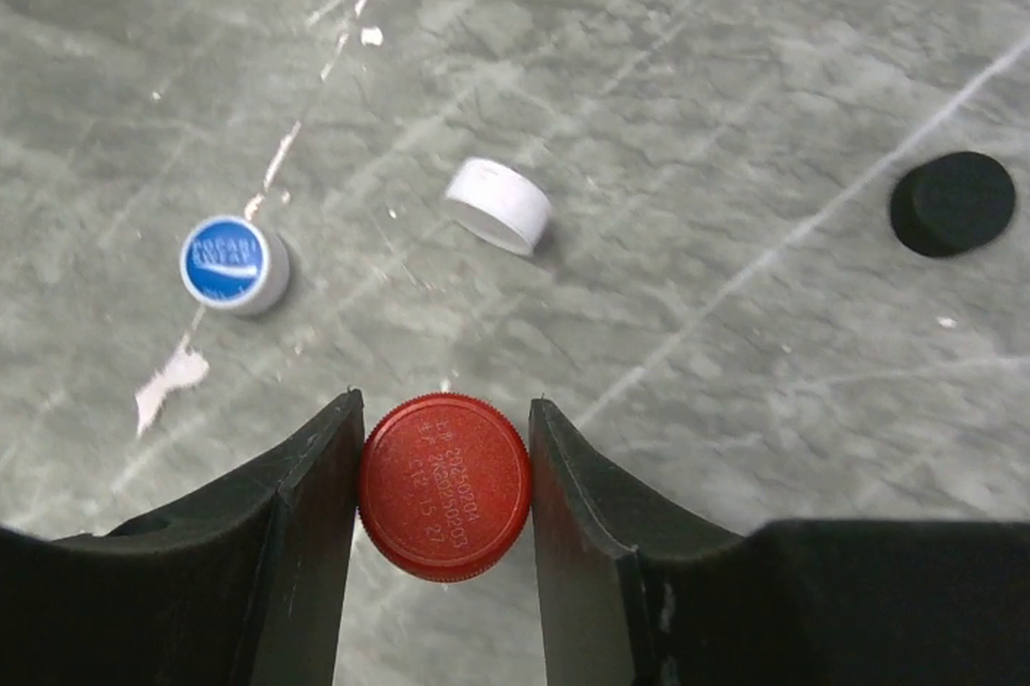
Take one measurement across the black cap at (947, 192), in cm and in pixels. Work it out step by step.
Actual size ≈ 2.8 cm
Edge pixels: (933, 160), (972, 250)
Apparent size = √((972 − 933)² + (250 − 160)²) = 98 px
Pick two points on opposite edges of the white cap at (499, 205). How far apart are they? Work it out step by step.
Actual size ≈ 3.0 cm
Edge pixels: (453, 179), (544, 231)
Apparent size = √((544 − 453)² + (231 − 179)²) = 105 px
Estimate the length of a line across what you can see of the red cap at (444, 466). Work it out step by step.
Actual size ≈ 4.0 cm
Edge pixels: (444, 393), (444, 583)
Apparent size = 583 − 393 = 190 px
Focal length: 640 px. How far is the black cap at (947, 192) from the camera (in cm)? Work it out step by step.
Depth = focal length × actual size ÷ apparent size = 640 × 2.8 ÷ 98 = 18.3 cm
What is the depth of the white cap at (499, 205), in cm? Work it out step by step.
Depth = focal length × actual size ÷ apparent size = 640 × 3.0 ÷ 105 = 18.3 cm
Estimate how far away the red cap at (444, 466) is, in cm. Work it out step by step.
Depth = focal length × actual size ÷ apparent size = 640 × 4.0 ÷ 190 = 13.5 cm
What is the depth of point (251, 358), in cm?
20.6
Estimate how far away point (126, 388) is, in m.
0.21
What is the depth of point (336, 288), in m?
0.20
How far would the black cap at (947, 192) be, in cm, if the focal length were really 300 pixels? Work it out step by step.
Depth = focal length × actual size ÷ apparent size = 300 × 2.8 ÷ 98 = 8.6 cm
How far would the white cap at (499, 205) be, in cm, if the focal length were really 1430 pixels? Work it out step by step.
Depth = focal length × actual size ÷ apparent size = 1430 × 3.0 ÷ 105 = 40.9 cm
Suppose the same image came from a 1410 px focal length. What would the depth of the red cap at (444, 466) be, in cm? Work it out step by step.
Depth = focal length × actual size ÷ apparent size = 1410 × 4.0 ÷ 190 = 29.7 cm
